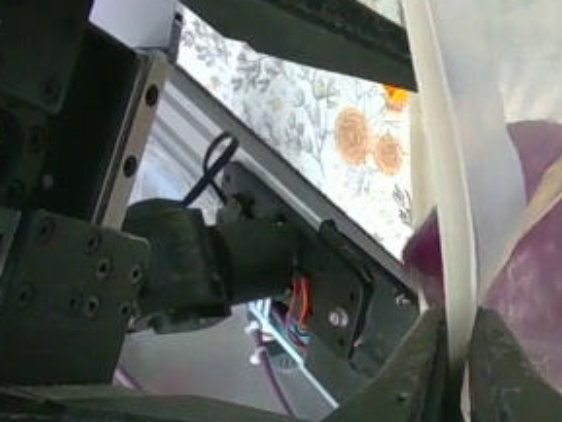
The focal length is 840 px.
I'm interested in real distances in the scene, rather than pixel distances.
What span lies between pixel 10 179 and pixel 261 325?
52.8 cm

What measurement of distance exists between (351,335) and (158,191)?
1.048ft

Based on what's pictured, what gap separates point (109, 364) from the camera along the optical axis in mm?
232

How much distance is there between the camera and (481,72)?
152 millimetres

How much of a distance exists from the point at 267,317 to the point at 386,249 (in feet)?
0.516

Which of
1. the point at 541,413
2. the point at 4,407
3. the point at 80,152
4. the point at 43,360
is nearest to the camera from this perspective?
the point at 541,413

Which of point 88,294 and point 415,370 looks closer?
point 415,370

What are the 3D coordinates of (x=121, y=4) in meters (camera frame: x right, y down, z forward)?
(-0.145, -0.196, 0.851)

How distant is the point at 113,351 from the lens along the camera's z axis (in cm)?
23.2

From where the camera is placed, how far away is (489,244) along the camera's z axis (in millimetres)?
137

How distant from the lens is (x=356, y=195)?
0.594m

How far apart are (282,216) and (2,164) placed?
18.04 inches

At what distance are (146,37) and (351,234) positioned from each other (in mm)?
359

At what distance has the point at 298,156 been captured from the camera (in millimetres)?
651

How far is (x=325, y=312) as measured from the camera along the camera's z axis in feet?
2.072

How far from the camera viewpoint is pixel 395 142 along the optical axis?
1.814ft

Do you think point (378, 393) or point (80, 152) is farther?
point (80, 152)

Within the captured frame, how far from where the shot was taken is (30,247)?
0.647 ft

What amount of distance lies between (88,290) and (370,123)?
14.89 inches

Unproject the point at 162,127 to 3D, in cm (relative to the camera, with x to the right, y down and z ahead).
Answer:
(-10.6, -7.8, 83.3)

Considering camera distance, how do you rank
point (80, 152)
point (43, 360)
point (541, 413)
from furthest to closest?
point (80, 152) → point (43, 360) → point (541, 413)

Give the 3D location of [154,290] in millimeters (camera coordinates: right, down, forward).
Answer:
(-78, 52, 575)
